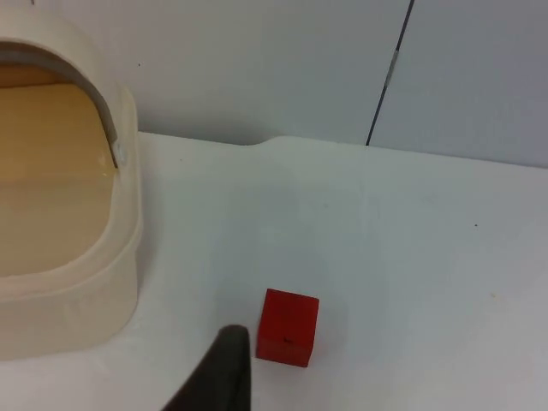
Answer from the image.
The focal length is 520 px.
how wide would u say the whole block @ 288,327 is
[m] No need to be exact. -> 0.05 m
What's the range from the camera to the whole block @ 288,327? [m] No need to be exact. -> 0.46 m
